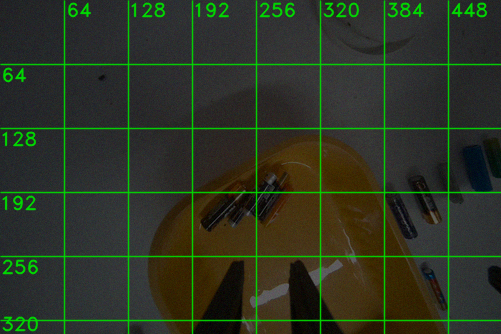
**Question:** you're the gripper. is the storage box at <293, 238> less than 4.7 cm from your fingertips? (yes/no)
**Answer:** No

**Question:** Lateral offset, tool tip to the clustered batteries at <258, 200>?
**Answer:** Left: 0.9 cm

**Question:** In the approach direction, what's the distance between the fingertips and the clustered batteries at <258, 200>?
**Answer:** 7.5 cm

